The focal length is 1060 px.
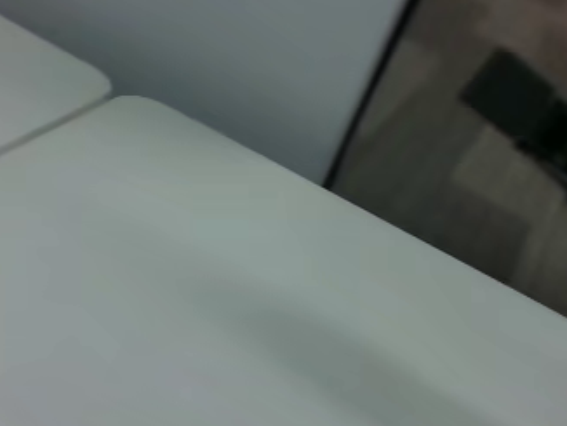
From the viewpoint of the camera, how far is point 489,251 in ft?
7.678

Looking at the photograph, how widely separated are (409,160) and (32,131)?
197.1 cm

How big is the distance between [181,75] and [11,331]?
36.5 centimetres

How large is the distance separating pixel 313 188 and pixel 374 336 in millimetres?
162

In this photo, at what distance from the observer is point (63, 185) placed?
61.9cm

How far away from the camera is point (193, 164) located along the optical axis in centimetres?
70.3

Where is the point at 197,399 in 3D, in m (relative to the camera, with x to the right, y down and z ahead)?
(-0.041, 0.089, 0.499)

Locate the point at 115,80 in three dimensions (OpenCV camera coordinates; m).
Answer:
(-0.132, -0.105, 0.831)

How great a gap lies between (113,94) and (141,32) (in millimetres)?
59

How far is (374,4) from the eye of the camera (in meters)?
0.754

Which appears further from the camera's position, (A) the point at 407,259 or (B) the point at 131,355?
(A) the point at 407,259

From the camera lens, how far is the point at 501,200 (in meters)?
2.554

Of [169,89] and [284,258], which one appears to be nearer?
[284,258]

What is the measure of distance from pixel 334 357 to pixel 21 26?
42.1 cm

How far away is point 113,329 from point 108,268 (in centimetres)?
5.3

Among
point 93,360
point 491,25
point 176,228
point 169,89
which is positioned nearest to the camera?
point 93,360

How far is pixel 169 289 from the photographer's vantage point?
1.863 feet

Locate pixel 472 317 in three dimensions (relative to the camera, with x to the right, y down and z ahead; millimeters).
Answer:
(116, 65, 667)

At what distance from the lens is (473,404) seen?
0.585 m

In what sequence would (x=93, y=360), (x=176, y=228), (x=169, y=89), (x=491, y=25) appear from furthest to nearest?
(x=491, y=25) > (x=169, y=89) > (x=176, y=228) > (x=93, y=360)

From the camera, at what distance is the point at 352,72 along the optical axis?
0.777m

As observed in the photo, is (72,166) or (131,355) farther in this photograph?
(72,166)

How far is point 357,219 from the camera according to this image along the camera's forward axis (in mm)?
721
